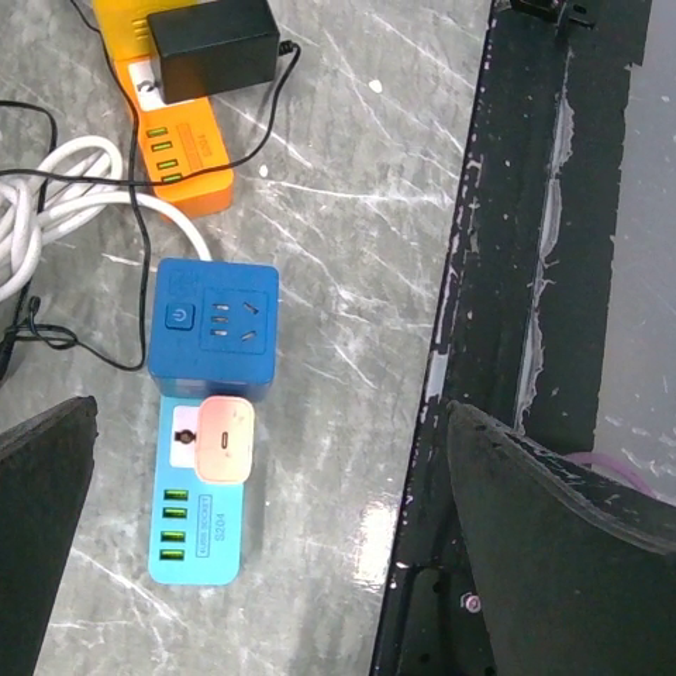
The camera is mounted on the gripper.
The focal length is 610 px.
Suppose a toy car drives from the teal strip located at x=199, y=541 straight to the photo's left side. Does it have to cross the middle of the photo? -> No
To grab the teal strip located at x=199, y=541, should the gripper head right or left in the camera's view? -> Left
